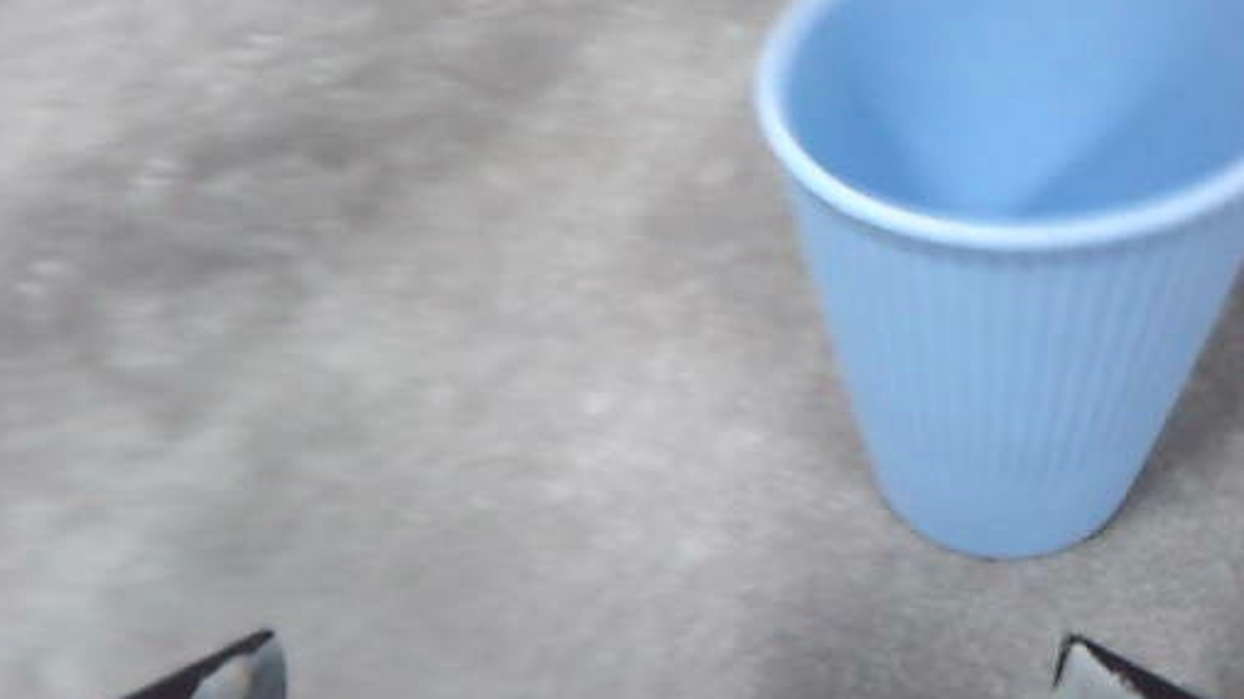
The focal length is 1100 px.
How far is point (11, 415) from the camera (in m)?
0.33
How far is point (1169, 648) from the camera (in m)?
0.22
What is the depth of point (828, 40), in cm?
19.0
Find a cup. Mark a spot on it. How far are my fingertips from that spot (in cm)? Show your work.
Where the fingertips would meet: at (673, 661), depth ≈ 13.4 cm
Cup: at (1039, 114), depth ≈ 20.9 cm
Ahead = object depth - fingertip depth = 20.9 - 13.4 = 7.5 cm
Right of the fingertips ≈ 6.9 cm
Down from the fingertips ≈ -8.9 cm
Straight-line distance = sqrt(ahead^2 + right^2 + down^2) = sqrt(7.5^2 + 6.9^2 + (-8.9)^2) = 13.5 cm
